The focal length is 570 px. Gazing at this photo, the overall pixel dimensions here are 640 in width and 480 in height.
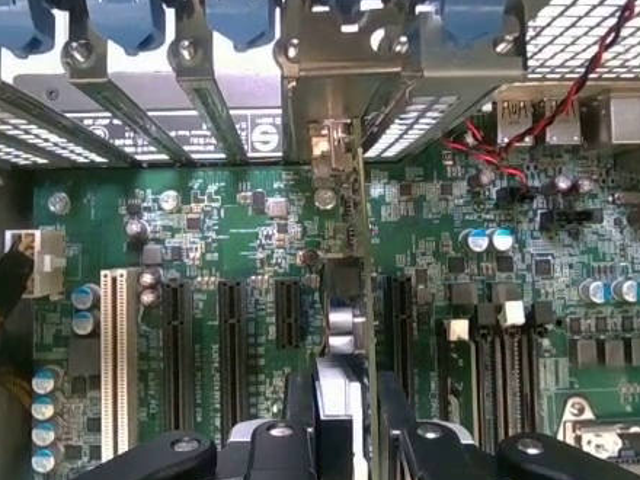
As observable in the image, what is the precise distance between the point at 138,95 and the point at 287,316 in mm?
112

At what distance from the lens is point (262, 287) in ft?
0.707

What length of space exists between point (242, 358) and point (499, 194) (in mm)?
115

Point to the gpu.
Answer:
(342, 320)

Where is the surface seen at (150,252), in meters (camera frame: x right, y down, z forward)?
(-0.063, 0.005, 0.212)

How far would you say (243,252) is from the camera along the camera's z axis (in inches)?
8.47

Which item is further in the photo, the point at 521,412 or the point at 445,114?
the point at 521,412

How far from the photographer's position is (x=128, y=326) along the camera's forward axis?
7.90 inches

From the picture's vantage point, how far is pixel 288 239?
0.216 metres

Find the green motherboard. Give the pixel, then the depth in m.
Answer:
[200, 230], 0.215 m

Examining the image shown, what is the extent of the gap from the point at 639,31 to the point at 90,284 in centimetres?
19.1

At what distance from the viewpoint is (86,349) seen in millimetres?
207

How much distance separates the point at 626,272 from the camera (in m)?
0.224

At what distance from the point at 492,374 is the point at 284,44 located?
6.21 inches

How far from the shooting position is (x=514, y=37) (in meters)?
0.110

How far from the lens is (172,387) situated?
0.684 ft

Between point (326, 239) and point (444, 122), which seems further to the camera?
point (326, 239)

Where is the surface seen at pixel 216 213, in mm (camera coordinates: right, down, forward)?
(-39, -10, 215)

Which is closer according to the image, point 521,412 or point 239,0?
point 239,0
